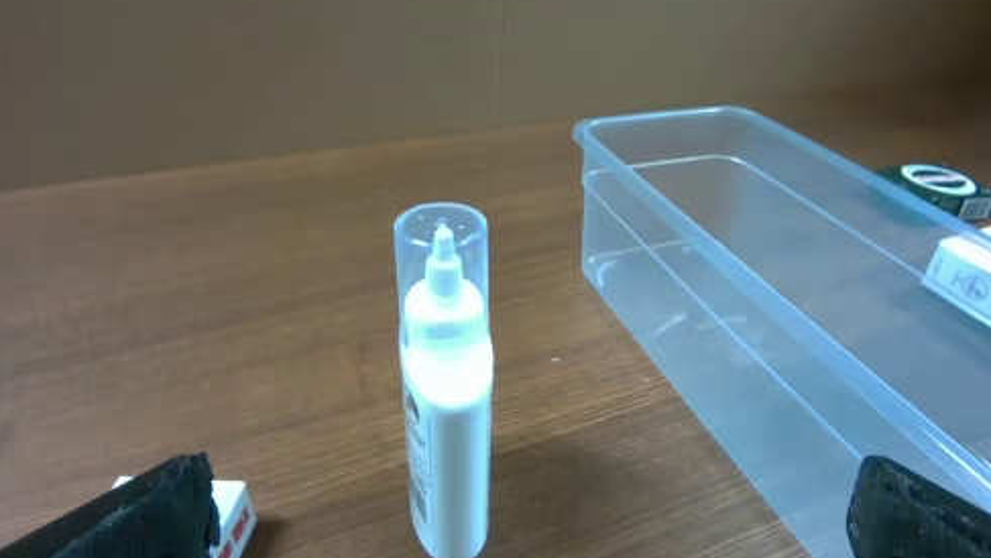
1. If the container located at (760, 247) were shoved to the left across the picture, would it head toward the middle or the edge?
The middle.
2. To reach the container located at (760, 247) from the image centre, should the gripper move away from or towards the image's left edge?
Away from.
